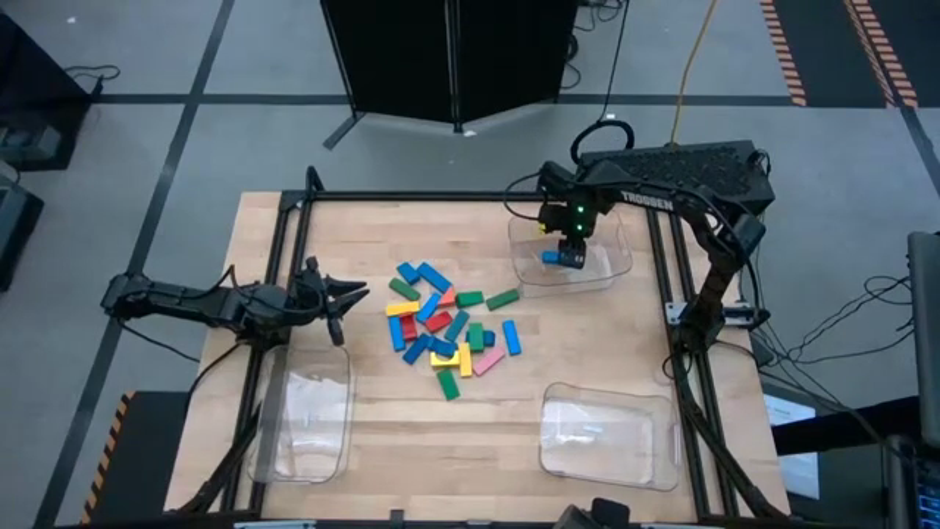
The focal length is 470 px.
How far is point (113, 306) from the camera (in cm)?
85.6
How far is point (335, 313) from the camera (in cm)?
87.9
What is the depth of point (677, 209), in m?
0.721
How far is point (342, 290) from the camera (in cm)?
93.0
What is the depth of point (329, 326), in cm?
85.2
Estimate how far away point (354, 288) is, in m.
0.938
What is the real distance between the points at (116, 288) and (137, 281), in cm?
8.2
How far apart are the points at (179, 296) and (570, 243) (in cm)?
75.3
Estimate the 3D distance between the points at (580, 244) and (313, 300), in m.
0.542
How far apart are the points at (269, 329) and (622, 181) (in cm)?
68.0
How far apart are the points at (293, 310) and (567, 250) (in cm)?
54.7
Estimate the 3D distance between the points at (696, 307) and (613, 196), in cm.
28.1
